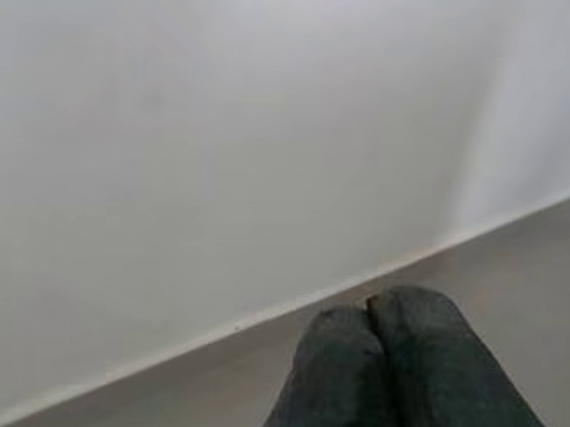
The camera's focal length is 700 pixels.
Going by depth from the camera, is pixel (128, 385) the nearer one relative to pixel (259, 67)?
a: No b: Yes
a

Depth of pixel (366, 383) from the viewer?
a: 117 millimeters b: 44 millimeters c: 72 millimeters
c

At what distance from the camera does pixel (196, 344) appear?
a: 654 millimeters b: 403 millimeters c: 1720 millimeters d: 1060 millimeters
d

